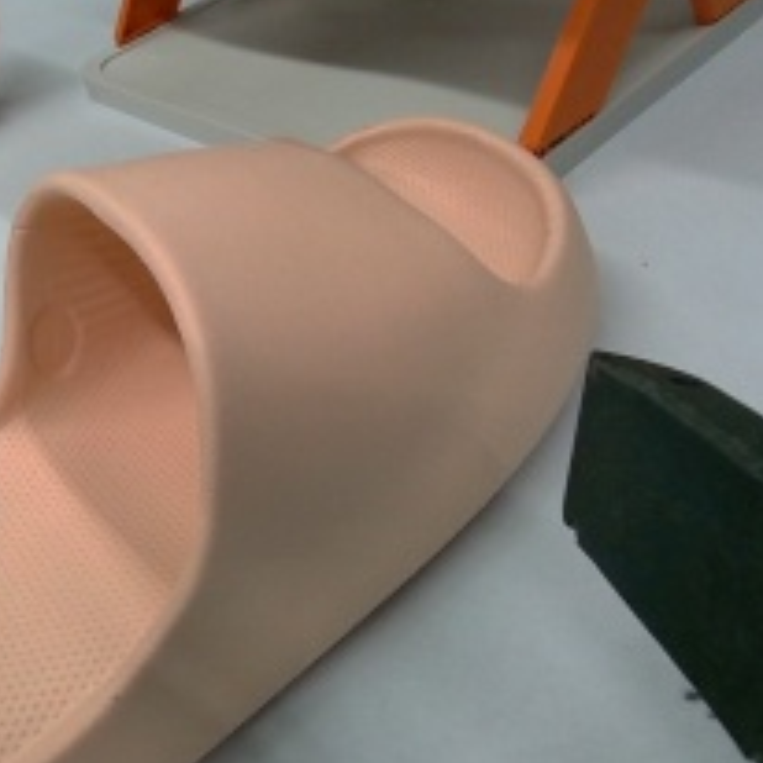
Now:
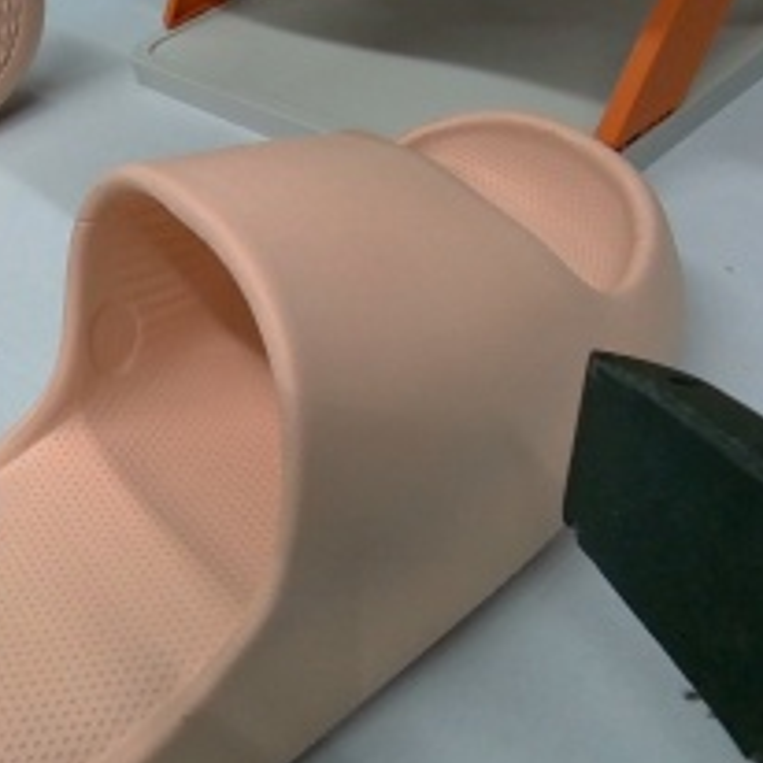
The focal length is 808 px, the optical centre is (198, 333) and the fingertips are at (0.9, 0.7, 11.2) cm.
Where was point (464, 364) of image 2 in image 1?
[377, 355]
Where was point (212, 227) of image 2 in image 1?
[134, 230]
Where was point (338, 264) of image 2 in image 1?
[254, 263]
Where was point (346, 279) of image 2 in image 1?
[260, 276]
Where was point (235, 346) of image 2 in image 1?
[172, 346]
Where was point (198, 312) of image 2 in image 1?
[137, 315]
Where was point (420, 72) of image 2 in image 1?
[358, 83]
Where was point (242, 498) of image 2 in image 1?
[179, 492]
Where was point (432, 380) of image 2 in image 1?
[345, 370]
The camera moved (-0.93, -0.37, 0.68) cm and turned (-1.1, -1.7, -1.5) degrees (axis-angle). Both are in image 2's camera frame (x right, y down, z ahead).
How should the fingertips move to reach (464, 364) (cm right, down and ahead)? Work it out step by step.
Same point in image 1: (377, 355)
Lens distortion: small
Without the rotation = (377, 355) rotated by (1.1, 1.7, 1.5) degrees = (402, 345)
Parallax in x = 402 - 464 = -62 px
Pixels from centre = 402 - 198 = 204 px
Depth = (focal length * move right - pixels from centre * move ahead) / parallax = (808 * (-0.93) - 204 * 0.68) / (-62) = (-751.44 - 138.72) / (-62) = -890.16 / (-62) = 14.4 cm
Right of the camera = (x - centre x) * depth / focal length = (464 - 198) * 14.4 / 808 = 4.7 cm
Down from the camera = (y - centre y) * depth / focal length = (364 - 333) * 14.4 / 808 = 0.6 cm
Offset = (right, down, depth) - fingertips = (4.7, 0.6, 14.4) - (0.9, 0.7, 11.2) = (3.8, -0.1, 3.2) cm
Between the fingers? no
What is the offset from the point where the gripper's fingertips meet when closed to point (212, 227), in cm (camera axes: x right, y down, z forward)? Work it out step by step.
Same point in image 1: (134, 230)
Lens distortion: small
Without the rotation = (134, 230) rotated by (1.1, 1.7, 1.5) degrees = (161, 213)
Parallax in x = 161 - 212 = -51 px
Pixels from centre = 161 - 198 = -37 px
Depth = (focal length * move right - pixels from centre * move ahead) / parallax = (808 * (-0.93) - (-37) * 0.68) / (-51) = (-751.44 - (-25.16)) / (-51) = -726.28 / (-51) = 14.2 cm
Right of the camera = (x - centre x) * depth / focal length = (212 - 198) * 14.2 / 808 = 0.2 cm
Down from the camera = (y - centre y) * depth / focal length = (227 - 333) * 14.2 / 808 = -1.9 cm
Offset = (right, down, depth) - fingertips = (0.2, -1.9, 14.2) - (0.9, 0.7, 11.2) = (-0.7, -2.6, 3.0) cm
Between the fingers? no
